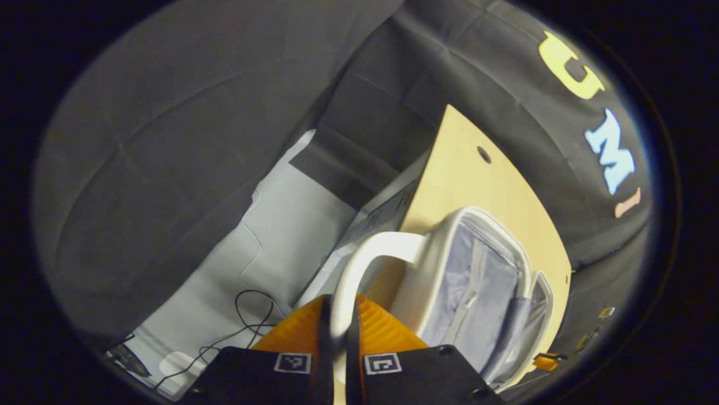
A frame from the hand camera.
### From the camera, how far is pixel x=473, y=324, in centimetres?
Around 17.3 cm.

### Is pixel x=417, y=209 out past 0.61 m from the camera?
No.

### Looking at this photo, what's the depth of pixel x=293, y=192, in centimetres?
Around 114.8 cm.

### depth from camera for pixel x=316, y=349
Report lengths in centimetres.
Around 6.9 cm.

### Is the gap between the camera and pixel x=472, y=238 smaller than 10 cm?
No.

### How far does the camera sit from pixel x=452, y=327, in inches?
Around 6.4 in.

